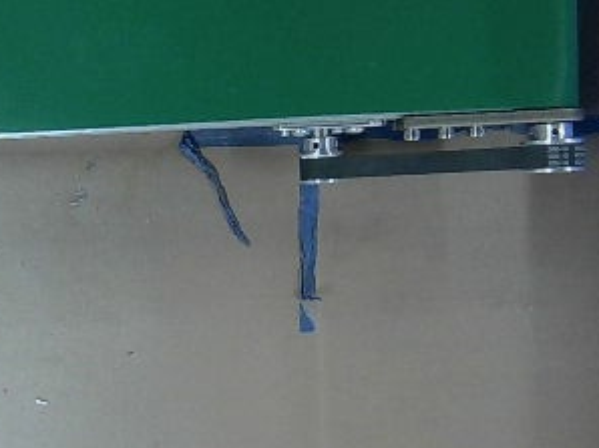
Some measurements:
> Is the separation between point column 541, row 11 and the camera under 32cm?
No.
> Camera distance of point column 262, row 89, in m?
0.405m.
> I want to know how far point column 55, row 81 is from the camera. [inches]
15.6in.
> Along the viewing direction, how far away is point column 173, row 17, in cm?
40.1cm.
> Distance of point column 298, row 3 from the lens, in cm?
40.6cm.
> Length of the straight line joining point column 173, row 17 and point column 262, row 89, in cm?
4.9cm.
